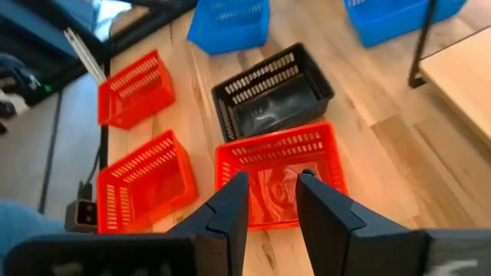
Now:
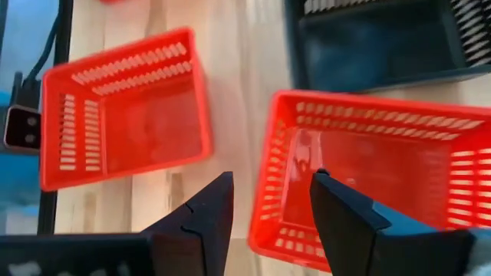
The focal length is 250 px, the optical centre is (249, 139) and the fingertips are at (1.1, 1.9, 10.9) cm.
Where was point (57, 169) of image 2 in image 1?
[107, 228]
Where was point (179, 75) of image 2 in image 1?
[173, 157]
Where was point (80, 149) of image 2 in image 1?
[119, 216]
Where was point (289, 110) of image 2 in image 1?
[229, 156]
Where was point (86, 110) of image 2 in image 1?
[121, 192]
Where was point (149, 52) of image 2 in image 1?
[153, 148]
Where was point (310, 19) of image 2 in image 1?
[239, 106]
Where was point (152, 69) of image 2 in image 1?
[156, 157]
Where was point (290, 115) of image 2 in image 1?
[232, 159]
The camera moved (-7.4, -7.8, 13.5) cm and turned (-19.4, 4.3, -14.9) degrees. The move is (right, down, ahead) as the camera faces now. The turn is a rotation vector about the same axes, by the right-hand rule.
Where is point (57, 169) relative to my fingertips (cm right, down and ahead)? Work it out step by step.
Same point in image 1: (107, 228)
Lens distortion: small
With the camera's turn undone = (107, 228) rotated by (19.4, -4.3, 14.9) degrees = (79, 101)
Shift in y = 101 - 169 = -68 px
Pixels from centre = 101 - 139 = -38 px
Depth = (focal length × move down - pixels from centre × move ahead) / shift = (250 × (-7.8) - (-38) × 13.5) / (-68) = (-1950 - (-513)) / (-68) = -1437 / (-68) = 21.1 cm
Right of the camera ≈ -16.4 cm
Down from the camera ≈ 2.6 cm
From the fingertips = (right, down, depth) - fingertips = (-16.4, 2.6, 21.1) - (1.1, 1.9, 10.9) = (-17.5, 0.7, 10.2) cm
Would the fingertips close on that exact spot? no
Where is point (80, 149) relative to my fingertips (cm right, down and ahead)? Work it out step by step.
Same point in image 1: (119, 216)
Lens distortion: small
With the camera's turn undone = (119, 216) rotated by (19.4, -4.3, 14.9) degrees = (93, 93)
Shift in y = 93 - 149 = -56 px
Pixels from centre = 93 - 139 = -46 px
Depth = (focal length × move down - pixels from centre × move ahead) / shift = (250 × (-7.8) - (-46) × 13.5) / (-56) = (-1950 - (-621)) / (-56) = -1329 / (-56) = 23.7 cm
Right of the camera ≈ -16.2 cm
Down from the camera ≈ 1.0 cm
From the fingertips = (right, down, depth) - fingertips = (-16.2, 1.0, 23.7) - (1.1, 1.9, 10.9) = (-17.3, -0.9, 12.8) cm
Would the fingertips close on that exact spot? no
